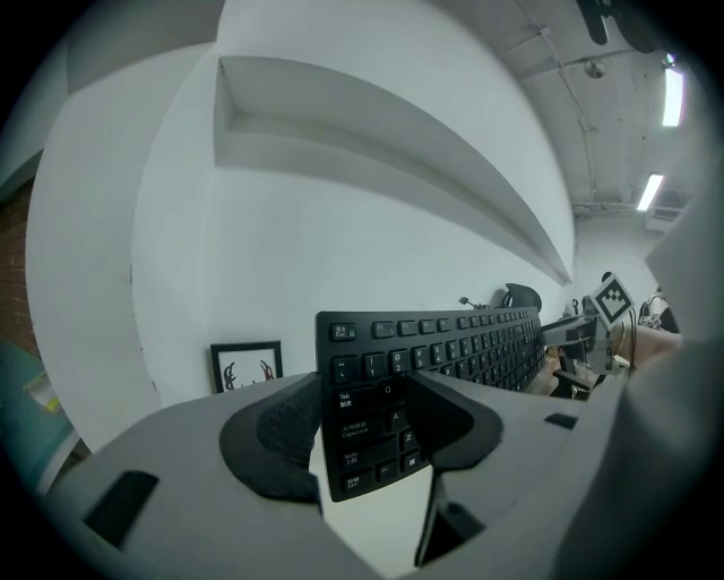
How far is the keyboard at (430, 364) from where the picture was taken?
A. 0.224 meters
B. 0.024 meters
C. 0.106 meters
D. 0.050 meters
C
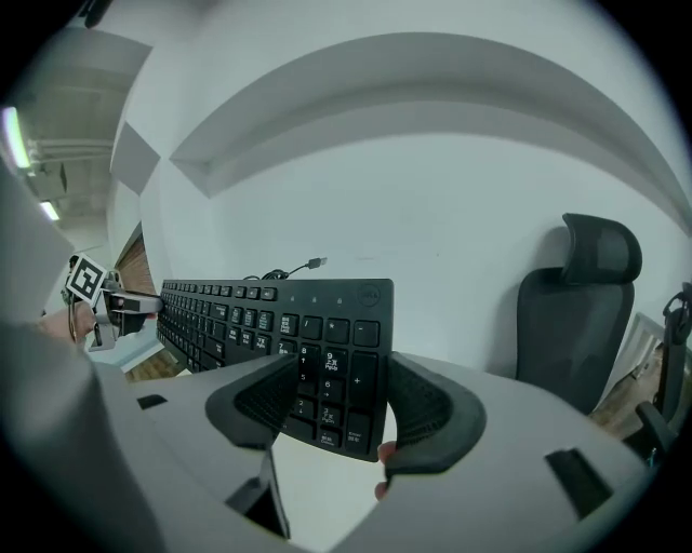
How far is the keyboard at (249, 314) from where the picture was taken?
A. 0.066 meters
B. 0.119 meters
B
